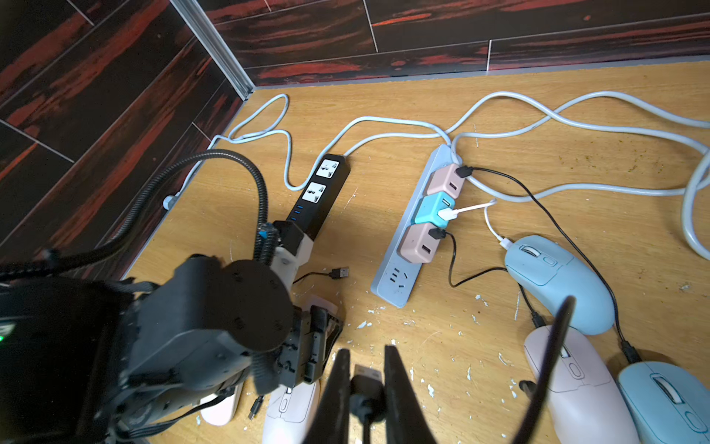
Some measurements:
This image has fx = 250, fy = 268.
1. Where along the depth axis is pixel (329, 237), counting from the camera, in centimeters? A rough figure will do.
41 cm
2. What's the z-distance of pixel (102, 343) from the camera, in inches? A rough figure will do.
5 in
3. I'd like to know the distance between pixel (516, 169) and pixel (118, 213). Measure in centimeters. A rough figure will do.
81 cm
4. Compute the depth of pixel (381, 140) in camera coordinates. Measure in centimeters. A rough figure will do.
48 cm
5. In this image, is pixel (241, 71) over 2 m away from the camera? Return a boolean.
False
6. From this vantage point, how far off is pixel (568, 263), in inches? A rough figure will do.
10 in
